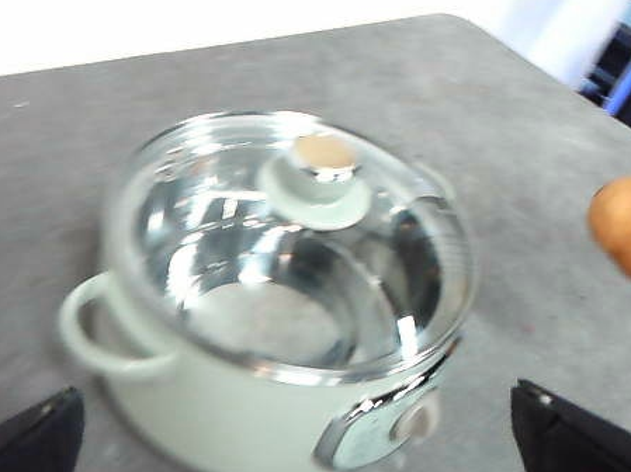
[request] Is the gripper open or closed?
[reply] Open
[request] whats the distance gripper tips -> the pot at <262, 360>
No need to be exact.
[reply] About 8 inches from the pot at <262, 360>.
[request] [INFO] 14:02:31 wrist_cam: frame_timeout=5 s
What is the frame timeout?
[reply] The frame timeout is 5 s.
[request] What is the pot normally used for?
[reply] Cooking food
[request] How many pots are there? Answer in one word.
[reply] One
